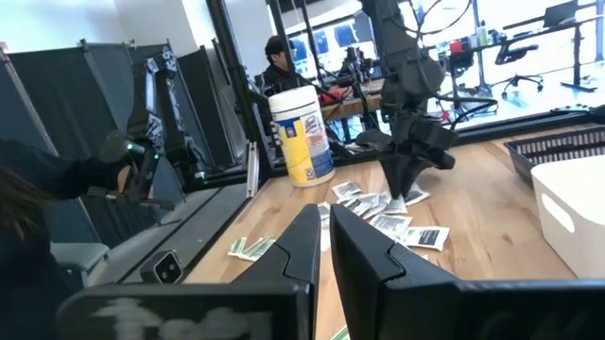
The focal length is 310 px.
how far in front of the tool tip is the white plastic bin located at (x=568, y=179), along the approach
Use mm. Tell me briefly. Roughly 219 mm ahead of the tips.
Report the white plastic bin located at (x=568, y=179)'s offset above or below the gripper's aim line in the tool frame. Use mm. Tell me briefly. It's 77 mm down.
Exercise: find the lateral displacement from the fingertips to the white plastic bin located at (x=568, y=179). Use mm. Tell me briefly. Around 289 mm to the right.
